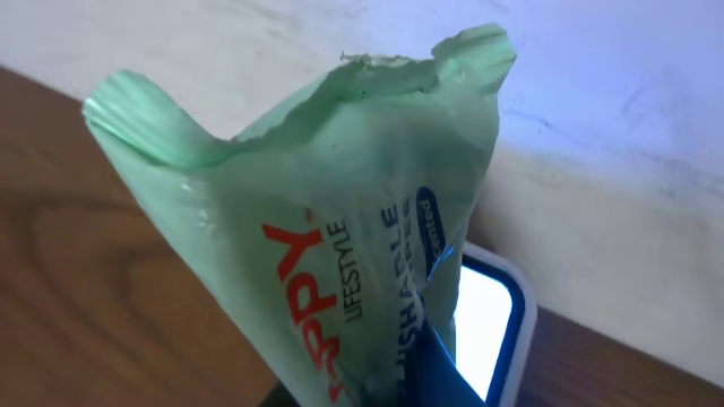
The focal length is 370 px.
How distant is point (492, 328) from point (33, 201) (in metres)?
0.304

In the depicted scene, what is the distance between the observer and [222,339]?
0.219m

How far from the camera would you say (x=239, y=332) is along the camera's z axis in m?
0.222

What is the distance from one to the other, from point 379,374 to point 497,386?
0.354 feet

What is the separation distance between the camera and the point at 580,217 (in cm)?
19.0

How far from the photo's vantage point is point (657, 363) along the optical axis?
0.835 feet

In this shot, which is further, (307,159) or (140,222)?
(140,222)

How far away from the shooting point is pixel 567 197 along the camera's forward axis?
7.26 inches

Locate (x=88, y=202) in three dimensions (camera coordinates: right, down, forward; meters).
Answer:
(-0.192, 0.001, 0.258)

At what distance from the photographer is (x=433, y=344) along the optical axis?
0.069 meters

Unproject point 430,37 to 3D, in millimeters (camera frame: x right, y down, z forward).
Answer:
(31, -70, 156)

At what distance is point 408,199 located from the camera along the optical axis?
0.266 feet

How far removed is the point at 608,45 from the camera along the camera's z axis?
5.29 inches

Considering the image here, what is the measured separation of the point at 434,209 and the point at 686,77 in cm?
12.1

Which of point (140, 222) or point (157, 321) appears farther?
point (140, 222)

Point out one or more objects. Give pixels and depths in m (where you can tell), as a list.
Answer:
- white scanner (492, 322): 0.162 m
- white wall (634, 113)
- wooden table (68, 249): 0.236 m
- crinkled green pouch (329, 227): 0.067 m

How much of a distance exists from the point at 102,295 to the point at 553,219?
26.7cm

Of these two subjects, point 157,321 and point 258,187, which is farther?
point 157,321
